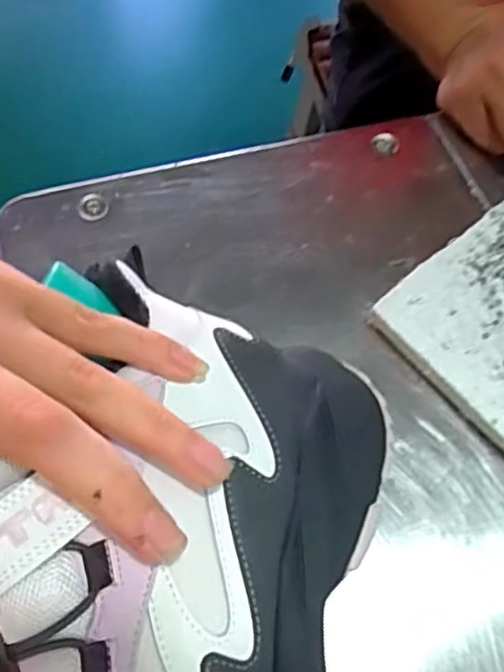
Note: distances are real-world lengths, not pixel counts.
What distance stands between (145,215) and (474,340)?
0.201 m

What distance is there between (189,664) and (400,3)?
47.1cm

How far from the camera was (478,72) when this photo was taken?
41.7cm

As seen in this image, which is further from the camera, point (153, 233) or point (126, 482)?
point (153, 233)

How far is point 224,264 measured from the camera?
0.394m

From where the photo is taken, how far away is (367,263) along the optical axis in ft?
1.298

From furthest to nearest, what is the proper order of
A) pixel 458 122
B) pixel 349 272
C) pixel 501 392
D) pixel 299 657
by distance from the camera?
pixel 458 122 > pixel 349 272 > pixel 501 392 > pixel 299 657

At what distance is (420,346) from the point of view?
1.175ft

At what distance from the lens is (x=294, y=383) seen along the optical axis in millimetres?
266

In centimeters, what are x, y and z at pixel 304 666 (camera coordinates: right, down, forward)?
(1.6, 10.6, 21.6)

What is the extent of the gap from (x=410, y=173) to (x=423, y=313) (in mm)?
108

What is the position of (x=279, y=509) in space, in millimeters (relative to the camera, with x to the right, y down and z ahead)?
(8, 60, 228)

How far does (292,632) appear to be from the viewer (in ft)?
0.713

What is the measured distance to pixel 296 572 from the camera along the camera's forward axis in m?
0.229

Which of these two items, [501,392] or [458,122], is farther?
[458,122]

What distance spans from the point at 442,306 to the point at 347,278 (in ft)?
0.183

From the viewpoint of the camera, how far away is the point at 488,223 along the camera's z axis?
1.308ft

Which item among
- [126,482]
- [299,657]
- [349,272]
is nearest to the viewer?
[126,482]

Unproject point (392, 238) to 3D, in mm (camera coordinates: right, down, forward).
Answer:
(81, -58, 399)

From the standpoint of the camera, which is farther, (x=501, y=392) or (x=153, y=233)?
(x=153, y=233)

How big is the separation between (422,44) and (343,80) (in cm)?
19.4

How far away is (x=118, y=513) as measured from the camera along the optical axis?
179 mm

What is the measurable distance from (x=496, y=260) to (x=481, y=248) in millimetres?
11
